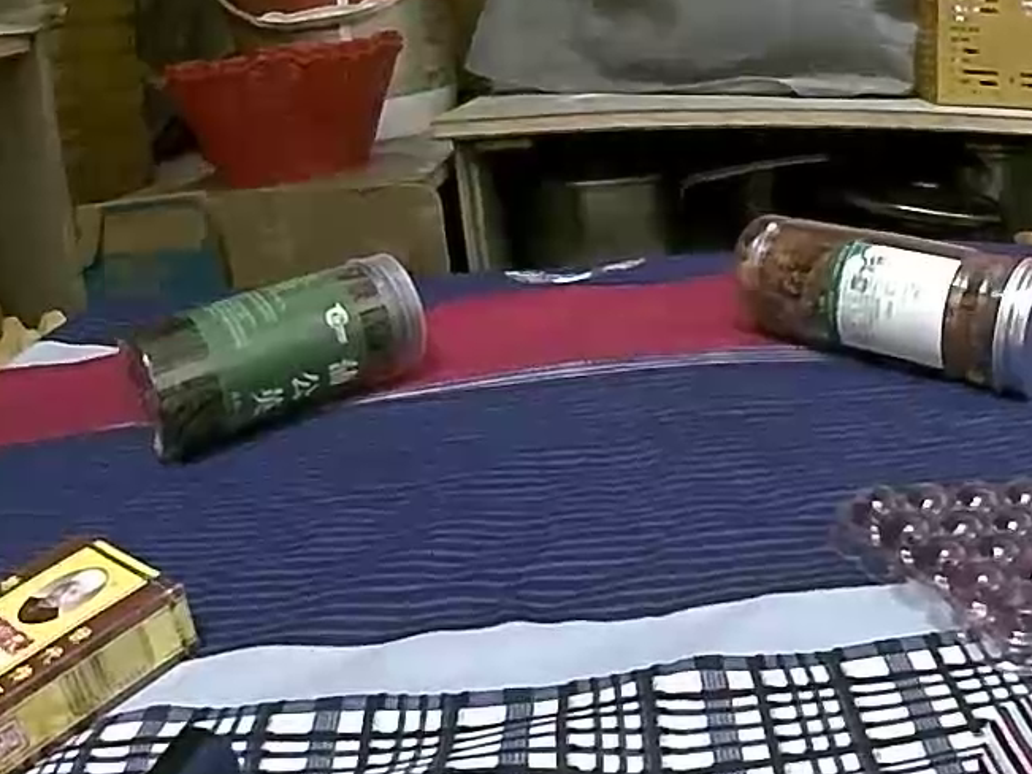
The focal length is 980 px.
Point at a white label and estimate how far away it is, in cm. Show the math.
Location: (888, 300)
Edge pixels: (884, 354), (903, 249)
Apparent size = sqrt((903 - 884)**2 + (354 - 249)**2) = 107 px
Physical size ~ 4.6 cm
Distance = focal length * physical size / apparent size = 980 * 4.6 / 107 = 42.1 cm
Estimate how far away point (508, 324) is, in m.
0.479
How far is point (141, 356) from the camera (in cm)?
35.2
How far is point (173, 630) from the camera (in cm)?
25.7
